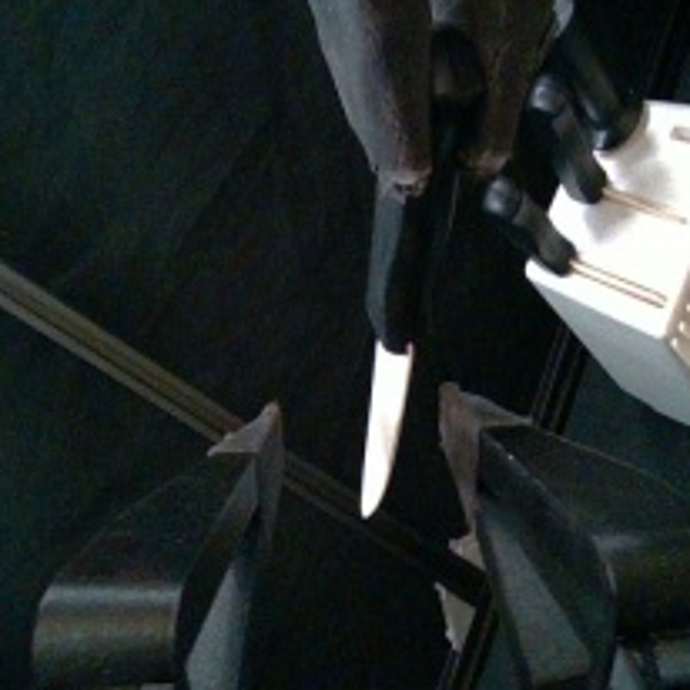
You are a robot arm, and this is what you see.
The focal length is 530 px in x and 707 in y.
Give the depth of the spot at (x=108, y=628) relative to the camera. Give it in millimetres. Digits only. 71
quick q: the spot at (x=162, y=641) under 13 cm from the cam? yes
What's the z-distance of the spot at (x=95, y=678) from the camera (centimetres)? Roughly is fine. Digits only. 7
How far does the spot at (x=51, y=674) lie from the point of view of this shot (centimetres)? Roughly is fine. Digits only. 7
